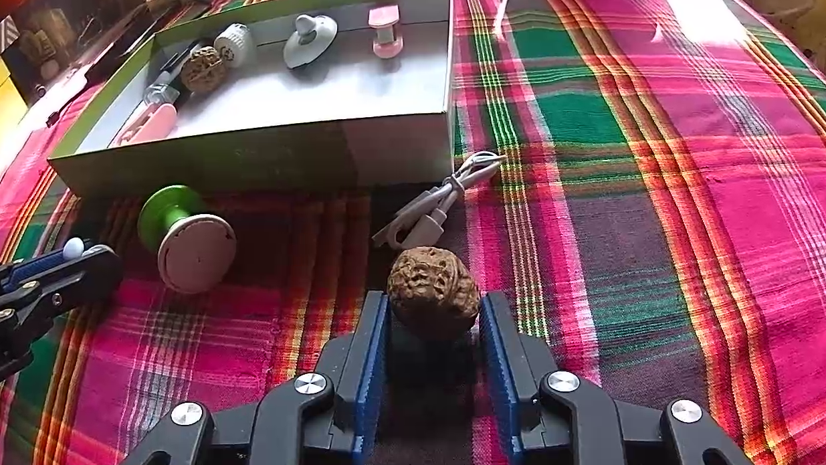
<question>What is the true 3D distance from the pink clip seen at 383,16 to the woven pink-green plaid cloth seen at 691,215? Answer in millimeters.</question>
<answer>191 mm</answer>
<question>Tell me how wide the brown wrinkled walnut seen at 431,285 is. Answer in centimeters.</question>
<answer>2.7 cm</answer>
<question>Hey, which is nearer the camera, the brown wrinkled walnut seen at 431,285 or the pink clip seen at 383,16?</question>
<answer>The brown wrinkled walnut</answer>
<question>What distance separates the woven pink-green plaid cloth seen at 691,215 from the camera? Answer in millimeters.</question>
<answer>142 mm</answer>
